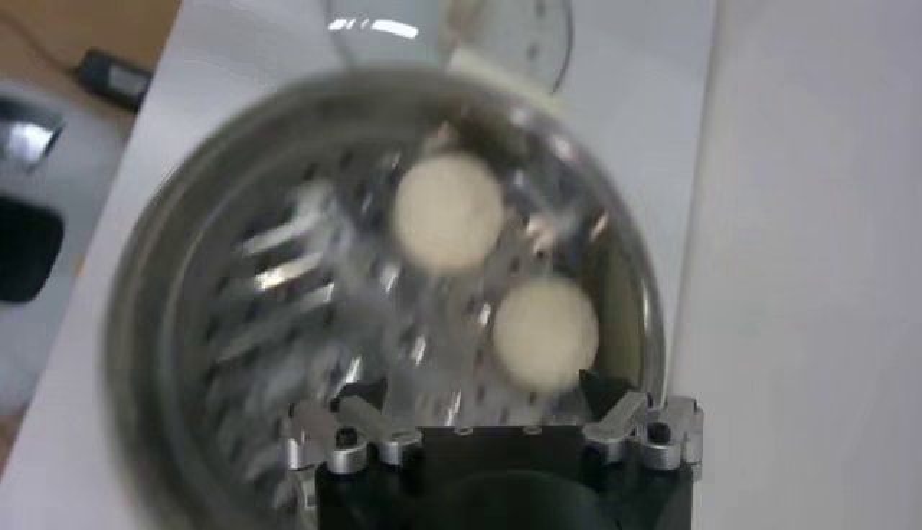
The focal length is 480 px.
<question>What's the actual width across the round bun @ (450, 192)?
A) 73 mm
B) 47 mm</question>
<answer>A</answer>
